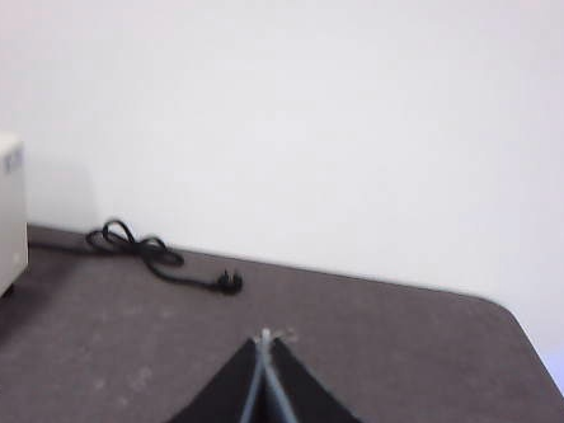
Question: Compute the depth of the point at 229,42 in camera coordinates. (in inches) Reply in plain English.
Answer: 30.9 inches or so.

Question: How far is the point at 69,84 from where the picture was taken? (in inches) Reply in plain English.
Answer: Estimated at 32.0 inches.

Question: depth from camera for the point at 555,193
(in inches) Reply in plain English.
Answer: Somewhere near 33.7 inches.

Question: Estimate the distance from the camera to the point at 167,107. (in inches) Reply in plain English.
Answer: That's 32.4 inches.

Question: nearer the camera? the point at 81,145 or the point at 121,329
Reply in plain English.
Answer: The nearer one is the point at 121,329.

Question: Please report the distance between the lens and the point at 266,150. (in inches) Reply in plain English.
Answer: 33.3 inches or so.

